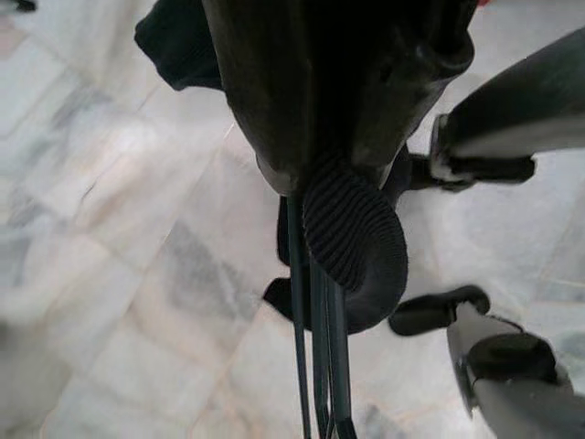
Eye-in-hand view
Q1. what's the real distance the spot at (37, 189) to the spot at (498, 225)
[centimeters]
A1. 95.6 cm.

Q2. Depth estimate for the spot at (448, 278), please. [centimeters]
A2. 70.8 cm.

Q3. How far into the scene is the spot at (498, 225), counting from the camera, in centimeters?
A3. 69.6 cm.

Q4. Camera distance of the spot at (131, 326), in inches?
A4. 30.7 in.

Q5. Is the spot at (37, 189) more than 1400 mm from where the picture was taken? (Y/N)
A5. N.

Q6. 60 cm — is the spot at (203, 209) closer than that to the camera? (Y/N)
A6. N.

